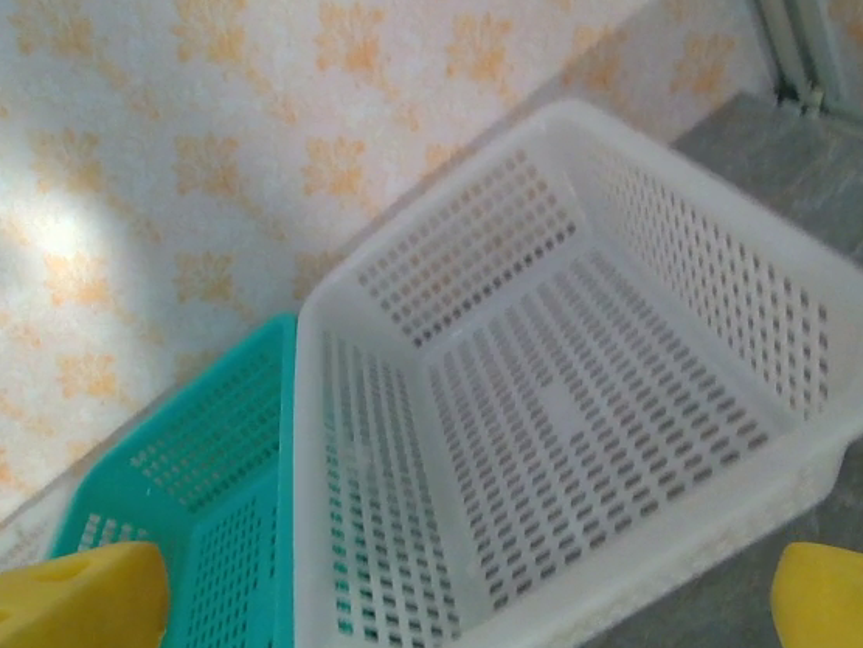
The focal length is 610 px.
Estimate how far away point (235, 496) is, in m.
0.555
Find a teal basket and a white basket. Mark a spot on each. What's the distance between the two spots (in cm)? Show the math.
Teal basket: pixel (194, 484), depth ~ 55.1 cm
White basket: pixel (589, 372), depth ~ 39.5 cm
Offset across the image ~ 34.6 cm
Depth offset = 55.1 - 39.5 = 15.6 cm
Total distance = sqrt(offset across the image**2 + depth offset**2) = sqrt(34.6**2 + 15.6**2) = 38.0 cm
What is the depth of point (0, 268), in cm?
46.3
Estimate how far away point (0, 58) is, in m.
0.393
